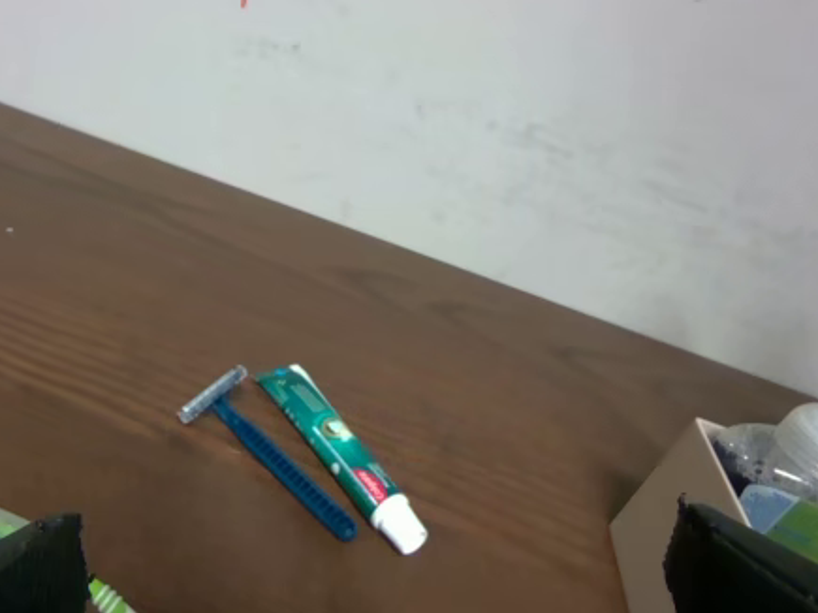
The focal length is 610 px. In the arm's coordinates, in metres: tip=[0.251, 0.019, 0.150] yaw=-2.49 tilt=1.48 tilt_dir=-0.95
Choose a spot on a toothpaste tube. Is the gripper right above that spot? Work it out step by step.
Toothpaste tube: pixel (296, 395)
Spot straight below the gripper: below the image
Error right in the image ~ 0.010 m
Error up in the image ~ 0.223 m
Image right, in the arm's axes = (cos(yaw), sin(yaw)) = (cos(-2.49), sin(-2.49)) = (-0.795, -0.606)
Image up, in the arm's axes = (-sin(yaw), cos(yaw)) = (0.606, -0.795)
Move = error right * image right + error up * image up = 0.010 * (-0.795, -0.606) + 0.223 * (0.606, -0.795) = (0.127, -0.183) m
Target = tip + move = (0.251, 0.019) + (0.127, -0.183) = (0.378, -0.164) m
Distance to move = sqrt(0.127**2 + (-0.183)**2) = 0.223 m
Lined up (within 0.02 m)? 0.223 >= 0.02, so no
